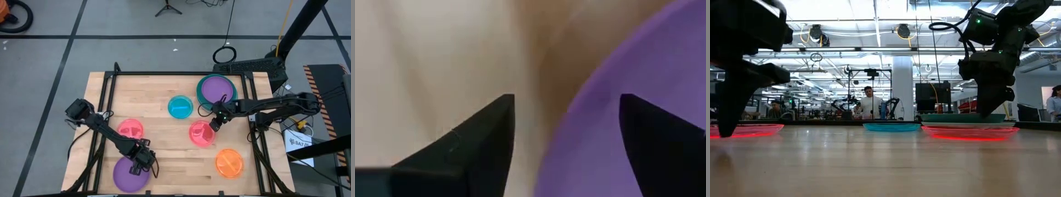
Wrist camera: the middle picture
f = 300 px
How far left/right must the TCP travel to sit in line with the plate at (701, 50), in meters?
0.053 m to the right
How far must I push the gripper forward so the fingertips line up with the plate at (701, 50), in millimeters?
13 mm
